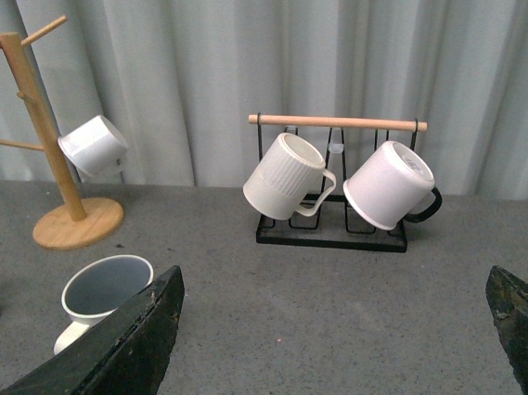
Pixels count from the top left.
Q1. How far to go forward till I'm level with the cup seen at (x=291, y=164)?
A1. Roughly 0.349 meters.

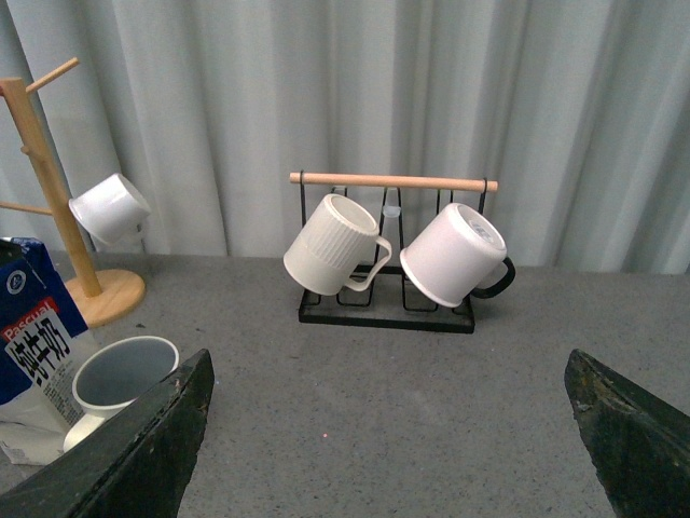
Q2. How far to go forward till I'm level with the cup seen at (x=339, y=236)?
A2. Roughly 0.348 meters.

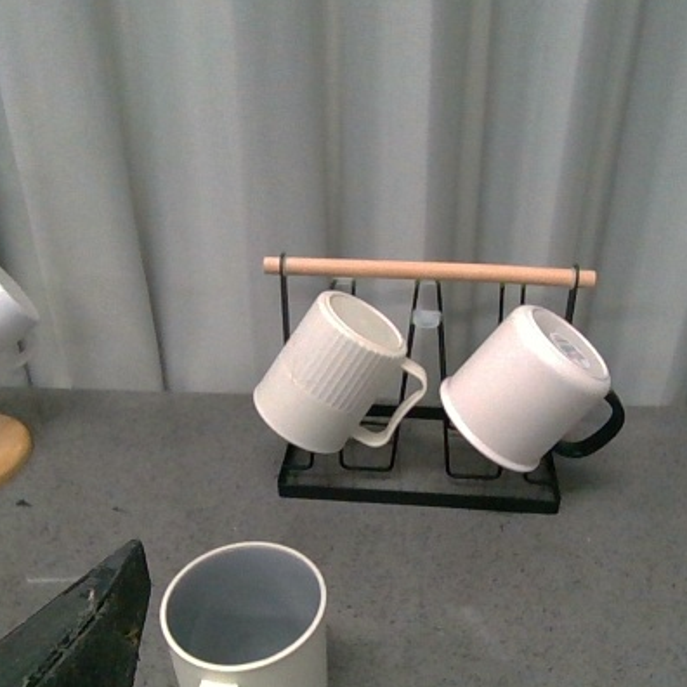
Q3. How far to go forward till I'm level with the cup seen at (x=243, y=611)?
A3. Roughly 0.211 meters.

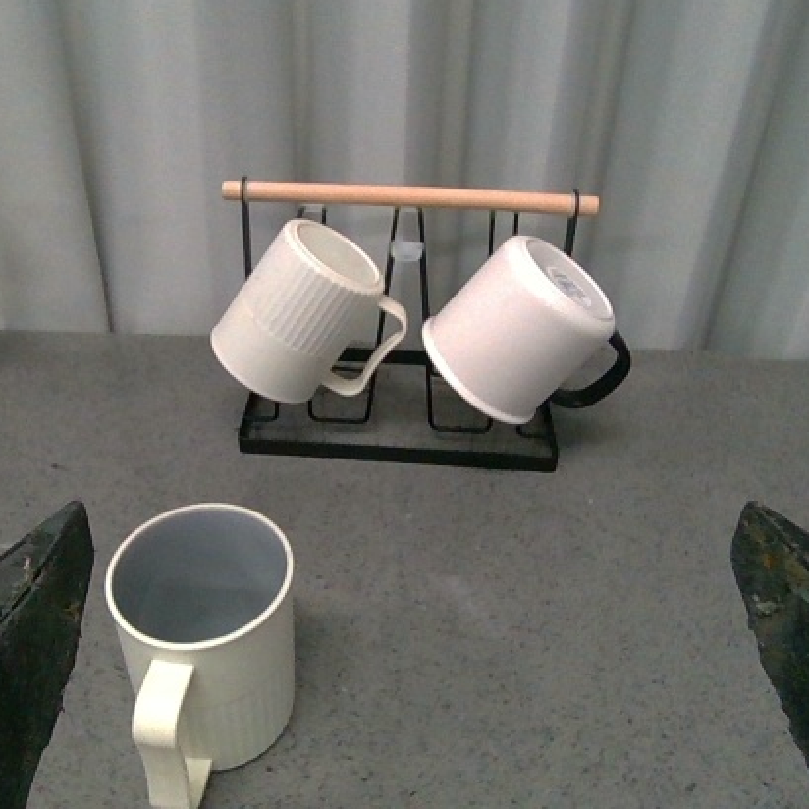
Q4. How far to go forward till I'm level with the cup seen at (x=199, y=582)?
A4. Roughly 0.211 meters.

